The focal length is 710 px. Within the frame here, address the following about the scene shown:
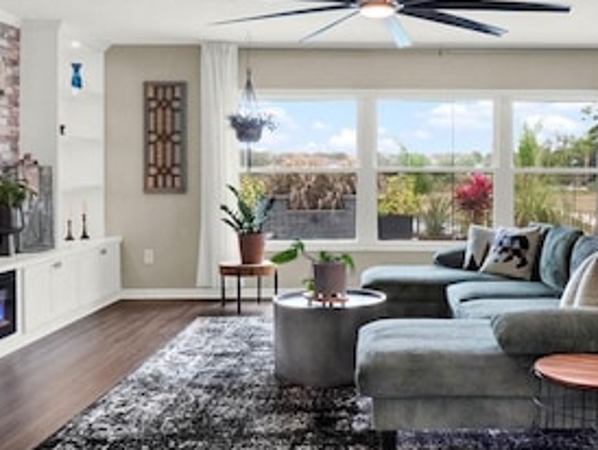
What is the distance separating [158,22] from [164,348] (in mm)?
2652

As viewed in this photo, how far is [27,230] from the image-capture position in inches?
228

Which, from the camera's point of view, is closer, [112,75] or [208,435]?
[208,435]

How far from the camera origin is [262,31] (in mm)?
6226

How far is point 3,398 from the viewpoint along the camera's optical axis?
4.19m

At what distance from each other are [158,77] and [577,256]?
176 inches

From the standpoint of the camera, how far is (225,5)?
5.25 m

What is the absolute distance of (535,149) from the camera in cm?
689

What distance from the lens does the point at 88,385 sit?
435 cm

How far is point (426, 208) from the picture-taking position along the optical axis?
276 inches

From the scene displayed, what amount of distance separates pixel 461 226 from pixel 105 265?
3397 millimetres

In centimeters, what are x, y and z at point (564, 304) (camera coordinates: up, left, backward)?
(-39, -132, -341)

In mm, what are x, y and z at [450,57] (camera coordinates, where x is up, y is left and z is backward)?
(1643, -1497, -6749)

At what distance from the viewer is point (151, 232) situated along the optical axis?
719cm

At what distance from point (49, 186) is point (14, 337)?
4.38 feet

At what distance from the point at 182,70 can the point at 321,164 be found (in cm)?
163

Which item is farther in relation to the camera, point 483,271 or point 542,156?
point 542,156

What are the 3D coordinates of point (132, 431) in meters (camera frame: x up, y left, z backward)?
(-0.96, 0.77, -3.57)

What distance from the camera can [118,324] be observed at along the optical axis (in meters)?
5.99

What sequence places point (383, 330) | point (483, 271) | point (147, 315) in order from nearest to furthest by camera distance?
point (383, 330) < point (483, 271) < point (147, 315)

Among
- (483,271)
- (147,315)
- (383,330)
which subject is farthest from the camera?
(147,315)

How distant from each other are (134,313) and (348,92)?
282cm
